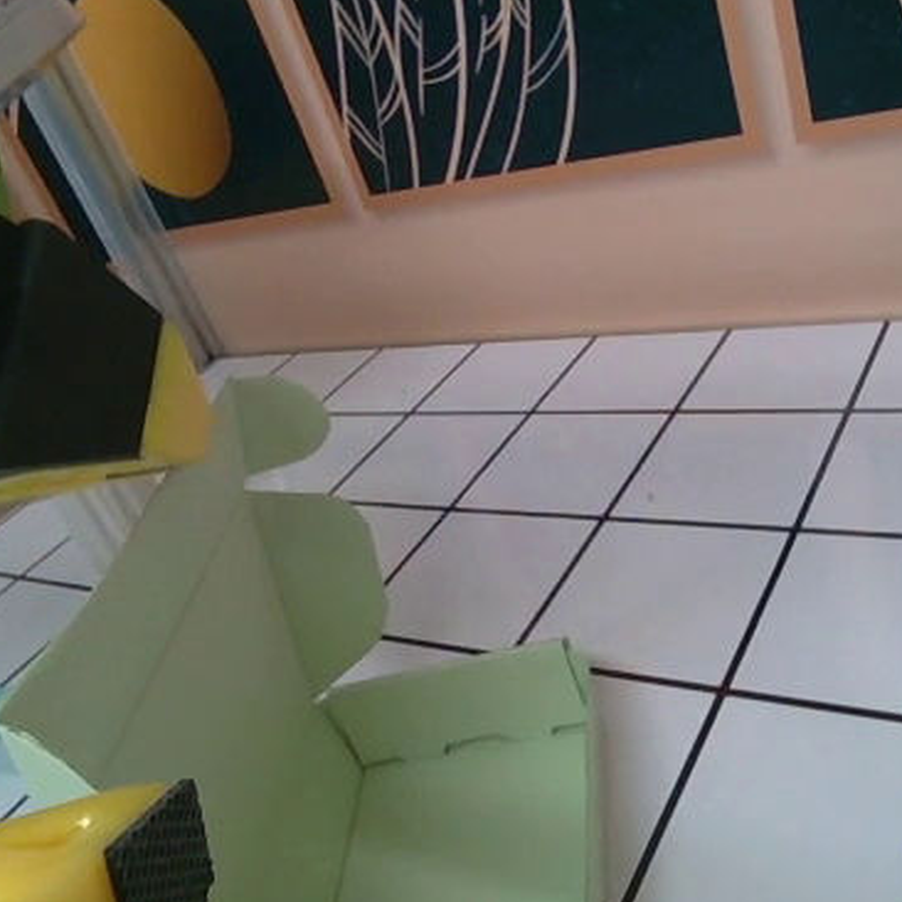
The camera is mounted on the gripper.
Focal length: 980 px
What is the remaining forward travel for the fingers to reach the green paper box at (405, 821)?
20.3 cm

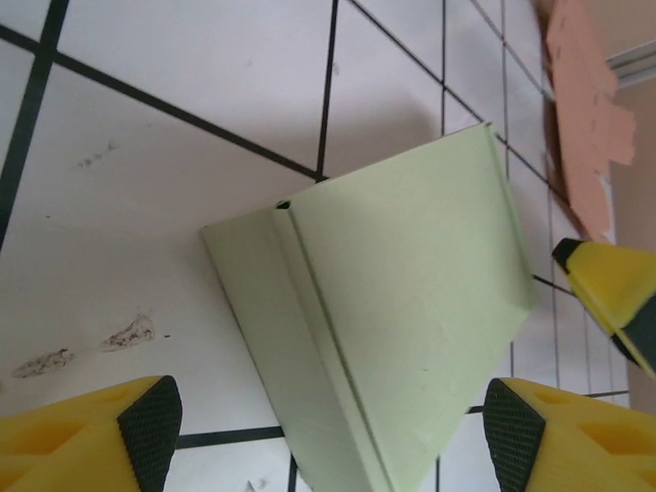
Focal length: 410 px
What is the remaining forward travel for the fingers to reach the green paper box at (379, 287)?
4.1 cm

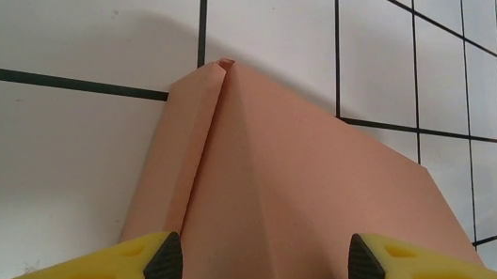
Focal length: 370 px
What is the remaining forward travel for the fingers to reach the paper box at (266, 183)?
1.8 cm

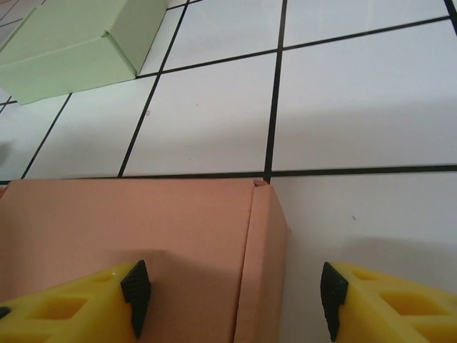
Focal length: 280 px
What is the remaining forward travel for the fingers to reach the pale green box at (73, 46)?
17.5 cm

